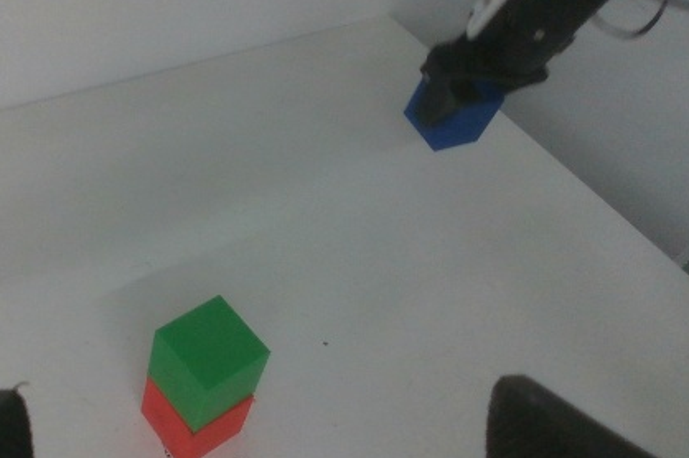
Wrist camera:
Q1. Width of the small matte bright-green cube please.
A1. About 7 cm.

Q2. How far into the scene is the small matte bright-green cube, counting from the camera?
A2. About 43 cm.

